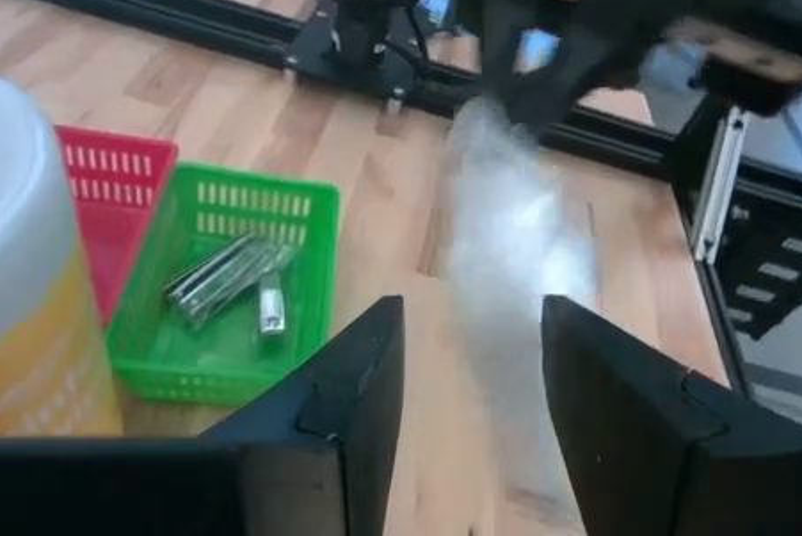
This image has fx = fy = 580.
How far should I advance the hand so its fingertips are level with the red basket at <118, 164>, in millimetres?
280 mm
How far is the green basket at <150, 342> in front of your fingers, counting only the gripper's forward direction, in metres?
0.196 m
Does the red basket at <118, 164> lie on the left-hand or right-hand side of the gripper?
left
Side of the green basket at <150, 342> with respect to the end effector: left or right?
left
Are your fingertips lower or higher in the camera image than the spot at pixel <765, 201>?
lower
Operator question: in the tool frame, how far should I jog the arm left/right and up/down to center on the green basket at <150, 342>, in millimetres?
175 mm to the left / 128 mm down
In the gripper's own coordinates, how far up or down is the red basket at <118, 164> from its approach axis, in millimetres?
41 mm down
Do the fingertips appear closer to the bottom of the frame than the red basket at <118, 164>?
yes
